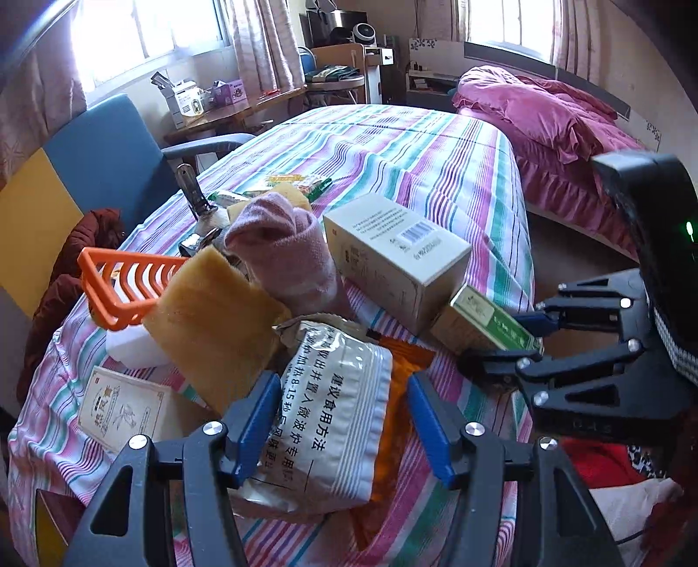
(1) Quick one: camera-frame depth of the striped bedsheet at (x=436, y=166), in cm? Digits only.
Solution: 32.2
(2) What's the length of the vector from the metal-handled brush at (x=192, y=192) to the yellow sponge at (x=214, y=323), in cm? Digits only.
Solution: 19.8
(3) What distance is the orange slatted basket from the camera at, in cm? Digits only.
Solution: 13.2
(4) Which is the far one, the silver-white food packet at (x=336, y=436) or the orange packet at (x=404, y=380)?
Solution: orange packet
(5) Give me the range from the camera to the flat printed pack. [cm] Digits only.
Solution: 11.0
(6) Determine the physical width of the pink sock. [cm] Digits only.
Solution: 4.5
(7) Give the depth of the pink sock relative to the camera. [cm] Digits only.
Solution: 13.0
